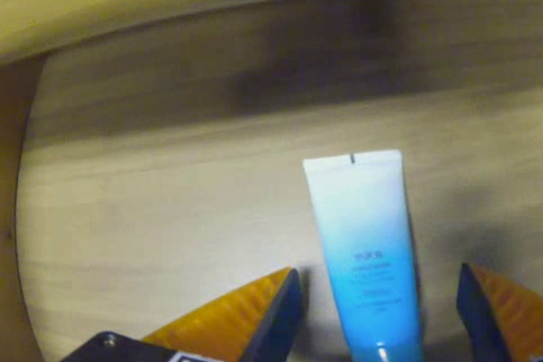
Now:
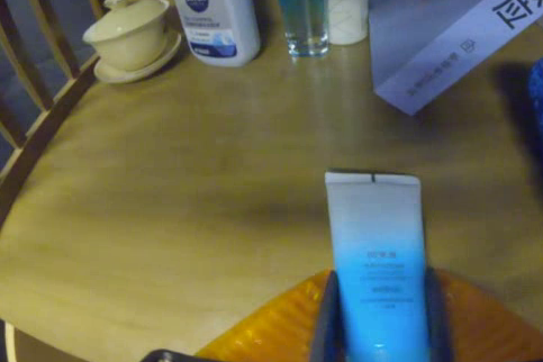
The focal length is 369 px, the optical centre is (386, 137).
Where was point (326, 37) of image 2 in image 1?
out of view
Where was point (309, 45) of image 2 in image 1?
out of view
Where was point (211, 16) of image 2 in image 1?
out of view
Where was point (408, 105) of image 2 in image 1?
out of view
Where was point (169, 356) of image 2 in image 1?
on the gripper
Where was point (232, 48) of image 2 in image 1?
out of view
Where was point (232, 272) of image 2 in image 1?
out of view
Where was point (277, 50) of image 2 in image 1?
out of view
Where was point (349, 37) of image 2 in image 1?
out of view
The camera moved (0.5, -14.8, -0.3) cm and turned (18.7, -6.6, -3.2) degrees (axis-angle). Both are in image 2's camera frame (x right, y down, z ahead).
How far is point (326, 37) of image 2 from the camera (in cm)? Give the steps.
Match in image 1: out of view, so can't triangulate
Depth by eye: about 30.6 cm
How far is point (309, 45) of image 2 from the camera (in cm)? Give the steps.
Match in image 1: out of view, so can't triangulate
Depth by eye: about 30.1 cm
